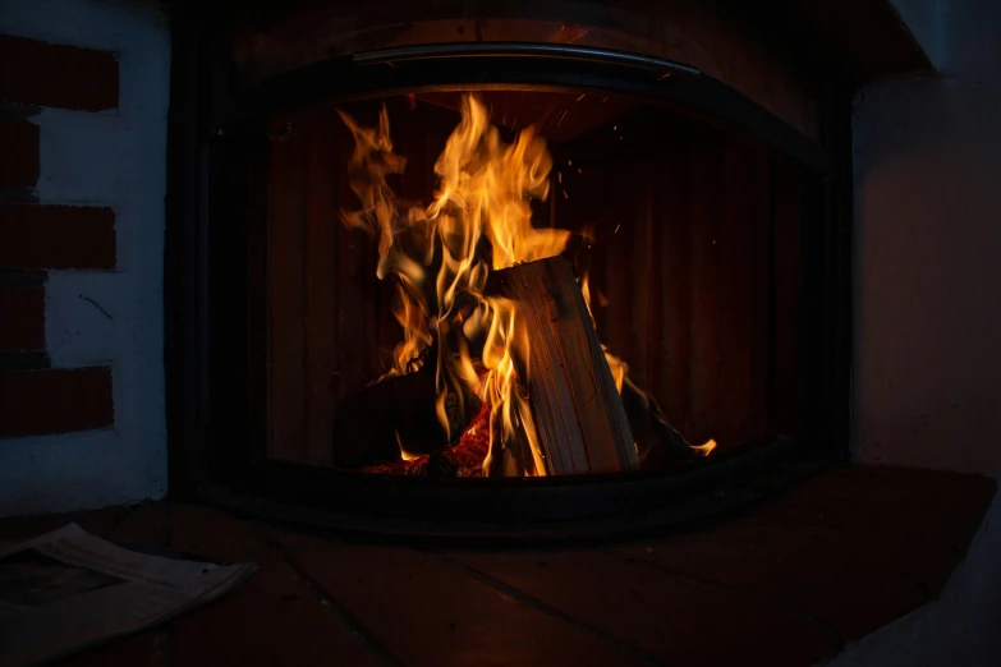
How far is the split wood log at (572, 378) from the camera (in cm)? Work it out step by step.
Edge pixels: (525, 263), (596, 473)
True span: about 35.5 cm
Span in the image = sqrt((596 - 525)^2 + (473 - 263)^2) = 222 px
Focal length: about 700 px
Distance = focal length * true span / span in the image = 700 * 35.5 / 222 = 111.9 cm
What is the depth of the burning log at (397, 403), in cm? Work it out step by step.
Edge pixels: (333, 457), (467, 386)
True span: about 30.6 cm
Span in the image = sqrt((467 - 333)^2 + (457 - 386)^2) = 152 px
Distance = focal length * true span / span in the image = 700 * 30.6 / 152 = 140.9 cm
